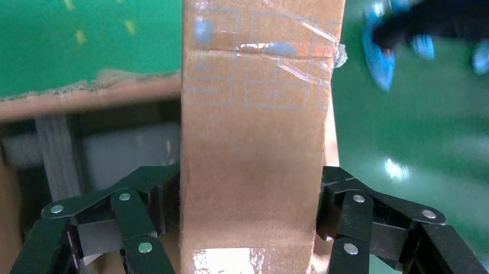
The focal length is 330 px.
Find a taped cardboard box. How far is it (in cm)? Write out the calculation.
Location: (253, 109)
Endpoints: (181, 126), (325, 128)
Apparent span = √((325 - 181)² + (128 - 126)²) = 144 px
True span ≈ 5.1 cm
Depth = focal length · true span / apparent span = 330 · 5.1 / 144 = 11.7 cm
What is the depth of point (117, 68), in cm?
52.3
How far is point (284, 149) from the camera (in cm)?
11.9
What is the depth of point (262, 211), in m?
0.122
